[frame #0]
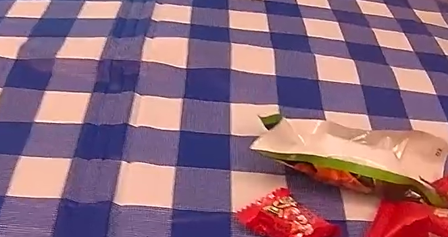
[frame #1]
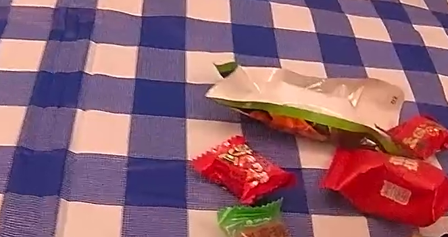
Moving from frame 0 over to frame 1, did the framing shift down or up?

down

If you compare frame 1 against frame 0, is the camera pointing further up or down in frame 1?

down

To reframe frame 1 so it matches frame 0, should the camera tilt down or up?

up

